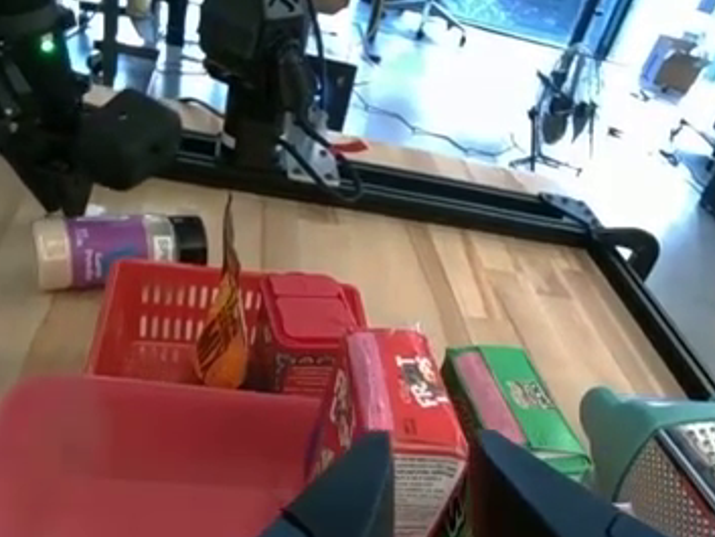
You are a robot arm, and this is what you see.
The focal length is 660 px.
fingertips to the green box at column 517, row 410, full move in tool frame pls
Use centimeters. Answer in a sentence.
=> Using the gripper's own axes, the move from the fingertips to the green box at column 517, row 410 is 4 centimeters to the right, 6 centimeters down and 15 centimeters forward.
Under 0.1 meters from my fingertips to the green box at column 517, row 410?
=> no
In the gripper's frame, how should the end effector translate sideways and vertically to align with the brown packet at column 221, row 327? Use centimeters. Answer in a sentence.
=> To line the gripper up with the brown packet at column 221, row 327 in its own frame, it should move 10 centimeters to the left and 6 centimeters down.
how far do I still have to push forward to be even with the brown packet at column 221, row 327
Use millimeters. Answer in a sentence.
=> Along the gripper's pointing direction, the brown packet at column 221, row 327 lies ahead of the fingertips by 245 millimeters.
